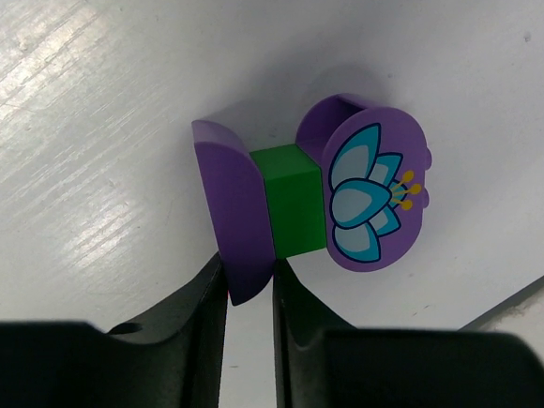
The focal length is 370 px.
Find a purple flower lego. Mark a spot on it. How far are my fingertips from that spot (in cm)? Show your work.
Where the fingertips would meet: pixel (250, 259), depth ~ 14.9 cm
Purple flower lego: pixel (376, 189), depth ~ 12.6 cm
Ahead = object depth - fingertip depth = 12.6 - 14.9 = -2.3 cm
Right of the fingertips ~ 4.4 cm
Down from the fingertips ~ -2.6 cm
Total distance = sqrt(ahead**2 + right**2 + down**2) = sqrt((-2.3)**2 + 4.4**2 + (-2.6)**2) = 5.6 cm
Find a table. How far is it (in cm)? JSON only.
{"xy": [79, 129], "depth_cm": 12.9}
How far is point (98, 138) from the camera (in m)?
0.131
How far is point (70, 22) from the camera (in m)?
0.114
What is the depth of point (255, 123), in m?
0.139
